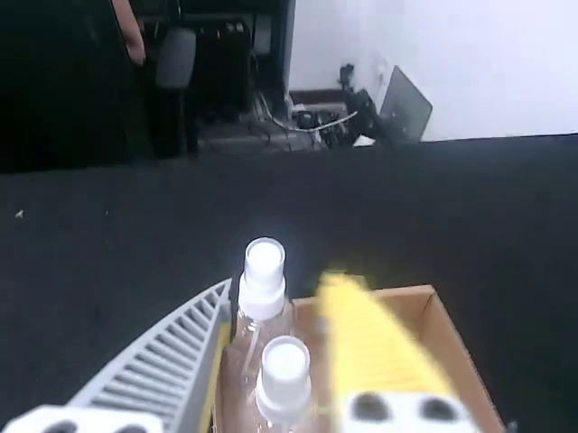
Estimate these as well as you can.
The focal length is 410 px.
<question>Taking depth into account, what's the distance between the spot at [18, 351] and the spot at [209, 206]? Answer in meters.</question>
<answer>0.186 m.</answer>
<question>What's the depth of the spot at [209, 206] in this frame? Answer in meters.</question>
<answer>0.389 m.</answer>
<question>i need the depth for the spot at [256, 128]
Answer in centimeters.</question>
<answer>151.3 cm.</answer>
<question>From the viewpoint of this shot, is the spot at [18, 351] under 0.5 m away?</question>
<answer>Yes.</answer>
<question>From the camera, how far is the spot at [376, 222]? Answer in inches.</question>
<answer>15.5 in.</answer>
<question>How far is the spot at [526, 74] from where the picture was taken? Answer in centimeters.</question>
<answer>78.1 cm.</answer>
